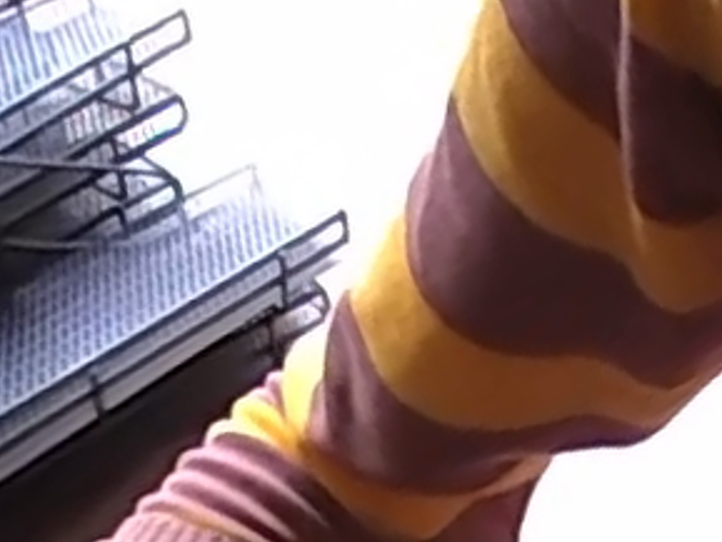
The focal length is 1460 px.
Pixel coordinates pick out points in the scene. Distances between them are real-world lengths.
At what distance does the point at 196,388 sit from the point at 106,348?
101 mm

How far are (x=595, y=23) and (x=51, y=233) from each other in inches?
49.80

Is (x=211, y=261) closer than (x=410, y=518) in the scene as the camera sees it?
No

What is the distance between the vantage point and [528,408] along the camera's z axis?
363 millimetres

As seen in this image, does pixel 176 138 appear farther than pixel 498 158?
Yes

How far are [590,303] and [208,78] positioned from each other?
133.4 centimetres

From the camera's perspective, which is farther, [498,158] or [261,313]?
[261,313]

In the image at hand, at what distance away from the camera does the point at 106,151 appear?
1.511 meters

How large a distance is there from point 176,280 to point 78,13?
32.2 centimetres

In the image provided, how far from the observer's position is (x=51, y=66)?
1593mm

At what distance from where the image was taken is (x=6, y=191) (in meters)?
1.428

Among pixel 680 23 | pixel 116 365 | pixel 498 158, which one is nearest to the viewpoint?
pixel 680 23

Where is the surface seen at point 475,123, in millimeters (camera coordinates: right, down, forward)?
(25, -32, 313)

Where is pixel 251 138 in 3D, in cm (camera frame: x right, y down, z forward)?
(-12.2, -14.9, 165.1)

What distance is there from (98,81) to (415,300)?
1185 mm

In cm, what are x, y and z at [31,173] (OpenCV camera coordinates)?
(-31.6, -9.5, 143.9)

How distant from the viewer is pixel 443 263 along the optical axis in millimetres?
333

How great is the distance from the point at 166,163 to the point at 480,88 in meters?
1.286

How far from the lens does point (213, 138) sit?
1615 millimetres

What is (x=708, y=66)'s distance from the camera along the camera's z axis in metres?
0.257

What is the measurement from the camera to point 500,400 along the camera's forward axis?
1.178 feet

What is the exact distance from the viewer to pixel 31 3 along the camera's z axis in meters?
1.615

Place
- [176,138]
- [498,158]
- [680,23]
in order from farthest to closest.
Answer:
[176,138], [498,158], [680,23]
